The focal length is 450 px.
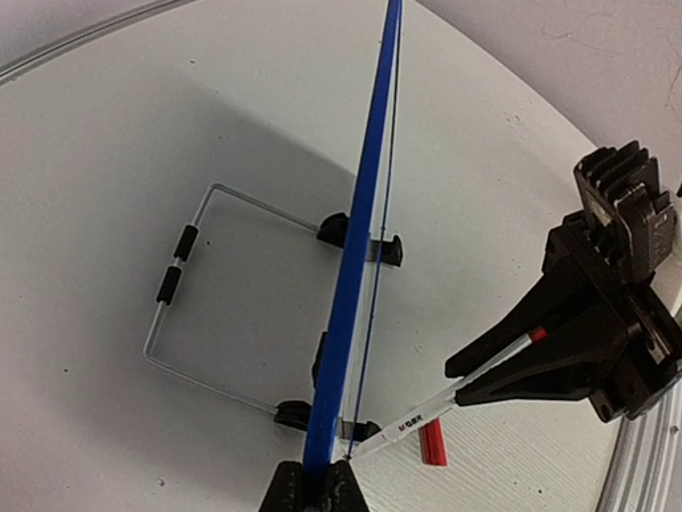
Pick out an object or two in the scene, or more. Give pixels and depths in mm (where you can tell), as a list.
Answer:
- wire stand (169,285)
- marker (438,414): 213 mm

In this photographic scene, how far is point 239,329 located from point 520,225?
339 millimetres

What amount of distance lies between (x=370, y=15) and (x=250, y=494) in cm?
63.7

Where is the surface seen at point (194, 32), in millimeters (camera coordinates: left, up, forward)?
(167, 259, 461)

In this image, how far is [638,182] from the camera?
0.125m

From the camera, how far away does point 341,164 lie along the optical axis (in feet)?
1.417

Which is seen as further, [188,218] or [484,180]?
[484,180]

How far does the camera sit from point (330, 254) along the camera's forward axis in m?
0.376

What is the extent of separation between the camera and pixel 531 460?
34.7 cm

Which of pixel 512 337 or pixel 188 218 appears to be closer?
pixel 512 337

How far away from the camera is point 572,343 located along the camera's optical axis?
0.180 m

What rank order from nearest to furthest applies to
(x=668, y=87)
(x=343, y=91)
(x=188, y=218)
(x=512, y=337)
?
(x=512, y=337) < (x=188, y=218) < (x=343, y=91) < (x=668, y=87)

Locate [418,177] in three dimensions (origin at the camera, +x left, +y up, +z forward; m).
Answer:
(-0.081, 0.082, 0.464)

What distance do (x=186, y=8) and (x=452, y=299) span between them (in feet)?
1.509

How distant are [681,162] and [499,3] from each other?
42.0cm

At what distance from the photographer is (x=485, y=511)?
310 millimetres

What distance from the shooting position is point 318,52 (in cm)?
51.9

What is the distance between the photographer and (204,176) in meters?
0.370
